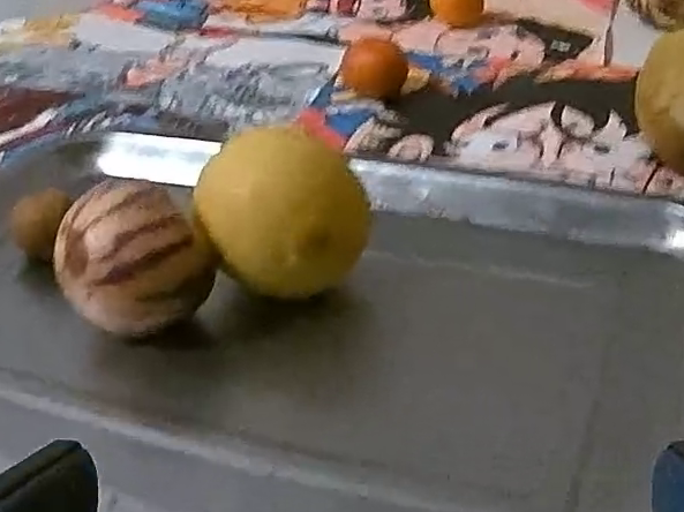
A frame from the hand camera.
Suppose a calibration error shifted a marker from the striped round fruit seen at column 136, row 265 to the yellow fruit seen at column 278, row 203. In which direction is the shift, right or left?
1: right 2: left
1
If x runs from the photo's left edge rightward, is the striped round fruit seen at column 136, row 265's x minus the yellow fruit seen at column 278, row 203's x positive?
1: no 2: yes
1
